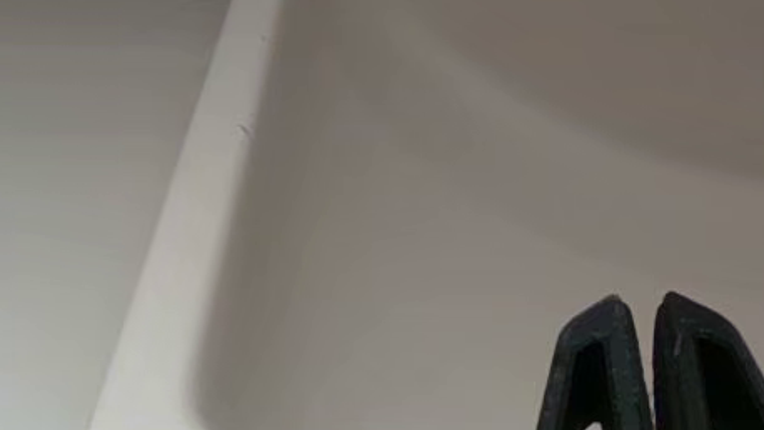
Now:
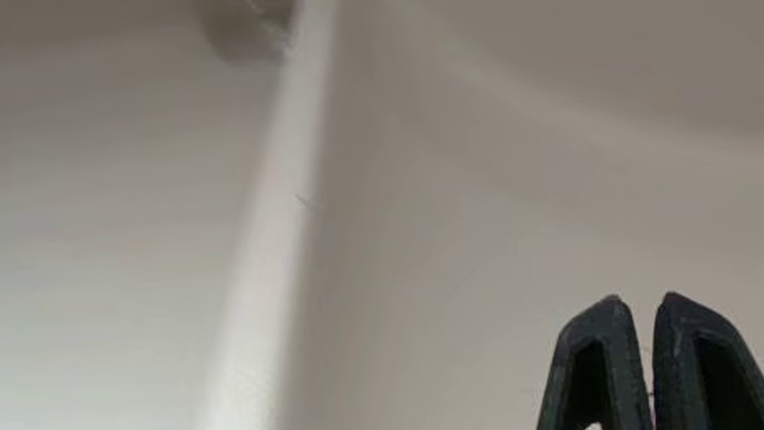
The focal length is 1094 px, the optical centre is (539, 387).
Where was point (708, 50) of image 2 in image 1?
[649, 69]
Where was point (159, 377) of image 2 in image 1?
[47, 289]
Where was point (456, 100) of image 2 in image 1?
[394, 66]
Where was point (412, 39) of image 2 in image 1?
out of view
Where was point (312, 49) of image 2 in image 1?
out of view
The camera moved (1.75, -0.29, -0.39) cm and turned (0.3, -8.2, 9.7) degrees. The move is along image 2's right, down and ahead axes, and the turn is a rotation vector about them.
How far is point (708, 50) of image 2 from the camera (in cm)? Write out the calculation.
In image 1: (649, 69)
Lens distortion: small
Corrected for the turn = (649, 69) rotated by (-0.3, 8.2, -9.7) degrees = (753, 41)
Disparity in x = 753 - 708 = 45 px
Pixels from centre = 753 - 539 = 214 px
Depth = (focal length * move right - pixels from centre * move ahead) / disparity = (1094 * 1.75 - 214 * (-0.39)) / 45 = (1914.5 - (-83.46)) / 45 = 1997.96 / 45 = 44.4 cm
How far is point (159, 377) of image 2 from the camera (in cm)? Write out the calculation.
In image 1: (47, 289)
Lens distortion: small
Corrected for the turn = (47, 289) rotated by (-0.3, 8.2, -9.7) degrees = (216, 367)
Disparity in x = 216 - 159 = 57 px
Pixels from centre = 216 - 539 = -323 px
Depth = (focal length * move right - pixels from centre * move ahead) / disparity = (1094 * 1.75 - (-323) * (-0.39)) / 57 = (1914.5 - 125.97) / 57 = 1788.53 / 57 = 31.4 cm
